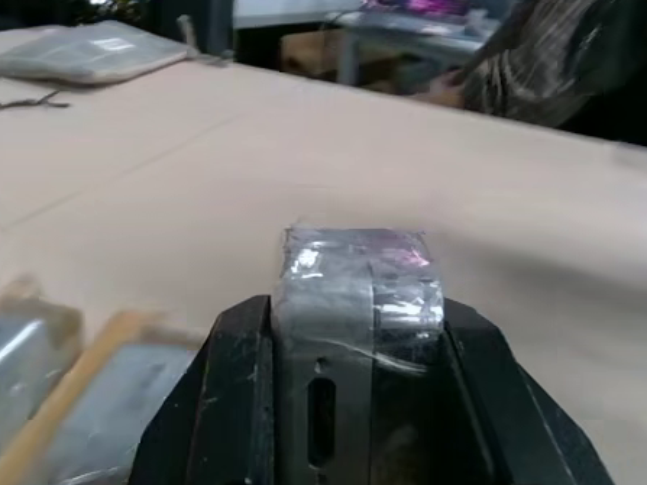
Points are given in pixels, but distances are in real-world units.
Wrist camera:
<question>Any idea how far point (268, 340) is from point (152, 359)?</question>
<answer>Estimated: 0.077 metres.</answer>
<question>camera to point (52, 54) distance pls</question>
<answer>0.514 metres or so.</answer>
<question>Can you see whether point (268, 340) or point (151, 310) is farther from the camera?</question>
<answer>Point (151, 310) is the more distant one.</answer>
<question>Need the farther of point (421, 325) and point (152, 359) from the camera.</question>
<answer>That's point (152, 359).</answer>
